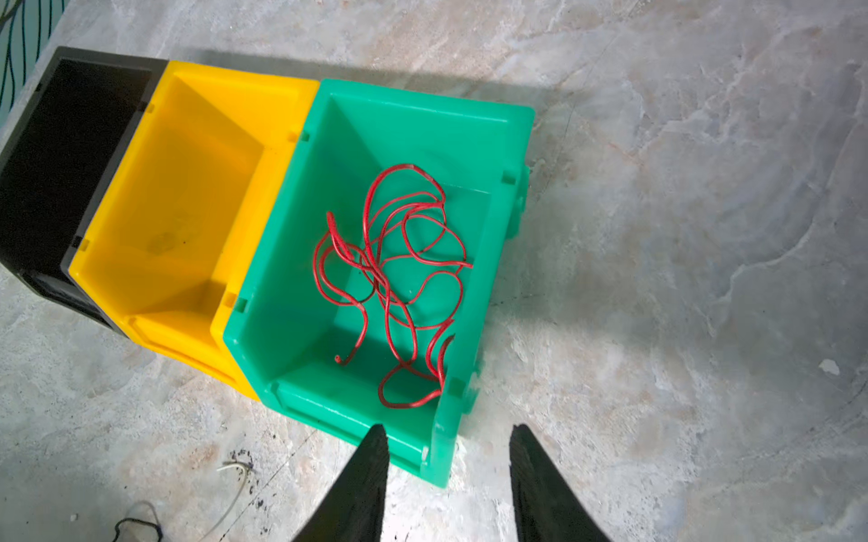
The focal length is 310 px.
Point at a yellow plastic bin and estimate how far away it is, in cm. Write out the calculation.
Position in the image: (161, 262)
Edge pixels: (158, 352), (215, 68)
Size in the image = √((215 − 158)² + (352 − 68)²) = 290 px
Real size ≈ 18.1 cm
Distance from the camera = focal length × real size / size in the image = 310 × 18.1 / 290 = 19.3 cm
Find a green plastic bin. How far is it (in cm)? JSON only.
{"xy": [372, 128], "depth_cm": 18.4}
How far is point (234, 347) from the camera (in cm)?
14.9
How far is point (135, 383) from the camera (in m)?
0.25
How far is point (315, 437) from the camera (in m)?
0.21
